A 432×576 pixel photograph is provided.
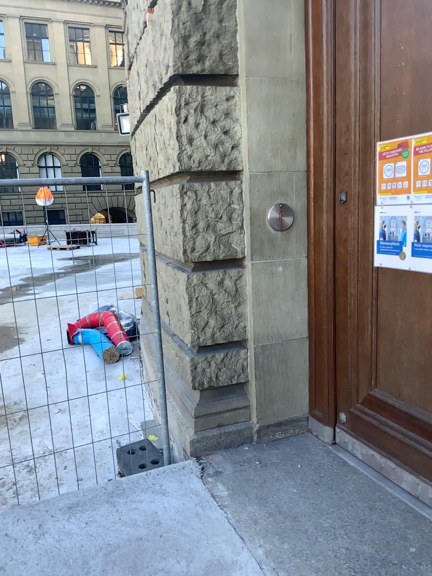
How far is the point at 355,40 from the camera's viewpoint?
2357mm

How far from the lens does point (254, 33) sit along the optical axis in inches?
102

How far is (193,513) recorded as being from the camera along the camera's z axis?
7.62ft

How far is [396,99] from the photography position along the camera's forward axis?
2.16 meters

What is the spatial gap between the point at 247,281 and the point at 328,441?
109 cm

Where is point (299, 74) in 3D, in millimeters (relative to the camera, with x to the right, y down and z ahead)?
(483, -1190, 2732)

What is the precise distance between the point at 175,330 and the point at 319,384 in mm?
954

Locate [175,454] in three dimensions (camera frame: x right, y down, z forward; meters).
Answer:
(-0.25, 1.10, 3.02)

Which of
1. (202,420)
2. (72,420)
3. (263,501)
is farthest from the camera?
(72,420)

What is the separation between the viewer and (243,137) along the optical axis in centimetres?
268

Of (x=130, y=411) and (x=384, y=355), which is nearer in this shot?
(x=384, y=355)

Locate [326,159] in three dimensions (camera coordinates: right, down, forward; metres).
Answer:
(0.62, -0.68, 2.66)

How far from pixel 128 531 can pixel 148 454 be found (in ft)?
3.87

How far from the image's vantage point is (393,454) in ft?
8.00

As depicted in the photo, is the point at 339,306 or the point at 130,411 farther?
the point at 130,411

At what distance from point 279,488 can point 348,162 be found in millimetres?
1744

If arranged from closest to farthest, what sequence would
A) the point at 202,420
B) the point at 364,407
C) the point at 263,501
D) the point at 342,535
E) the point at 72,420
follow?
the point at 342,535 → the point at 263,501 → the point at 364,407 → the point at 202,420 → the point at 72,420

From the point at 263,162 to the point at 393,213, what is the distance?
812mm

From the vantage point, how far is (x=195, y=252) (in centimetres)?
273

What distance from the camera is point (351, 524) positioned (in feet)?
7.13

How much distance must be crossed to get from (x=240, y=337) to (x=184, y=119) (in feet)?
4.26

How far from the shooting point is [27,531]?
226cm

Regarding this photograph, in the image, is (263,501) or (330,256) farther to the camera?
(330,256)
